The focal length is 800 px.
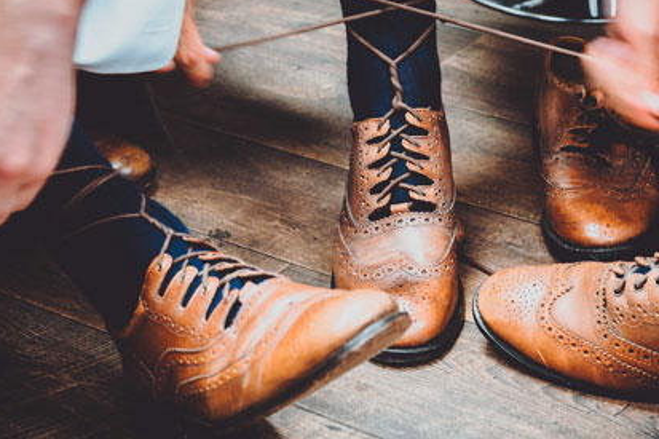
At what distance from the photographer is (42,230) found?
742mm

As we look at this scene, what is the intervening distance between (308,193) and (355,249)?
205 millimetres

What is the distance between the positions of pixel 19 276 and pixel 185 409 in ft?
1.11

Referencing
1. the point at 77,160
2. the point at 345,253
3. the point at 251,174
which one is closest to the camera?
the point at 77,160

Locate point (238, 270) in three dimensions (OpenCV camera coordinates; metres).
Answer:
(-0.08, 0.05, 0.77)

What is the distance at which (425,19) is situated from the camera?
2.90ft

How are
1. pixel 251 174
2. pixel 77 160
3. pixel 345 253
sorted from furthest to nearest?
pixel 251 174
pixel 345 253
pixel 77 160

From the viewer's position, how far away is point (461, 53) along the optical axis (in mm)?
1304

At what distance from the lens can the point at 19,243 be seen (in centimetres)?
100

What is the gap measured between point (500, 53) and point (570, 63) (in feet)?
1.13

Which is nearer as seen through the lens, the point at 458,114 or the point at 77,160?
the point at 77,160

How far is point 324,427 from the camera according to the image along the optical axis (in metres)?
0.76

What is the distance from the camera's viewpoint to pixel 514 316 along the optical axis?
79 centimetres

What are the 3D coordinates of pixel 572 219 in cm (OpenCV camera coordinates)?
(28, 0, 89)

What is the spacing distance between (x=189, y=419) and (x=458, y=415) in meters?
0.25

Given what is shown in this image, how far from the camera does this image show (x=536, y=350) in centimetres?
77

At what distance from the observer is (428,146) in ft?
2.89

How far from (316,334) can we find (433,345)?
0.19 metres

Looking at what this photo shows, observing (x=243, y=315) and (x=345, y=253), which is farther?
(x=345, y=253)

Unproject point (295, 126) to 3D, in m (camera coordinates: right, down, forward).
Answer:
(-0.05, -0.14, 1.17)

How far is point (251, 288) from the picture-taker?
742 millimetres

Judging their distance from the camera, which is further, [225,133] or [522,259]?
[225,133]

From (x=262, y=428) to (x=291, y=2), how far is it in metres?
0.92
